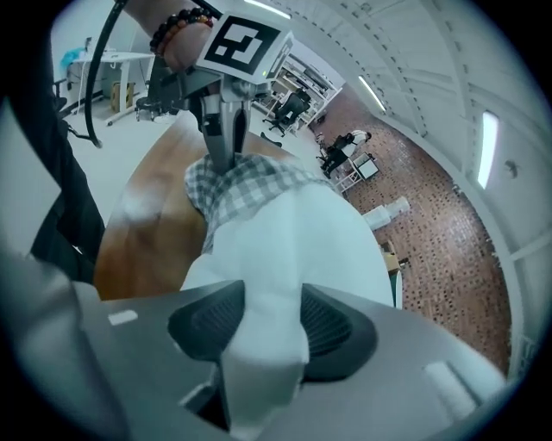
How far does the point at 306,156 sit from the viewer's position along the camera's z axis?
10.714ft

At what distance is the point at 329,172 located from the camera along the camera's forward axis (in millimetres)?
3390

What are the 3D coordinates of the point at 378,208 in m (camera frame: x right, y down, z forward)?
(2.047, -0.201, 2.214)

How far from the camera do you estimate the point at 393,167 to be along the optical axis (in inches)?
97.97

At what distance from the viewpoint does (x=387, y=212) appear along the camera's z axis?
2.08 m

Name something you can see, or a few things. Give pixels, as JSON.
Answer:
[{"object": "pillow", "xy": [302, 232]}]

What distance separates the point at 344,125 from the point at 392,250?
17.455 ft

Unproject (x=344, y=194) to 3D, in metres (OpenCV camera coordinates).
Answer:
(2.005, -0.719, 3.508)

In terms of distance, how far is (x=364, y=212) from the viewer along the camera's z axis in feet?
9.34

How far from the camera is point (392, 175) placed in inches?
97.14

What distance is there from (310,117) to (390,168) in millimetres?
2692

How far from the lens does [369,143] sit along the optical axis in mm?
3278

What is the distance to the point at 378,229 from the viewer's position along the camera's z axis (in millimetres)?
2432
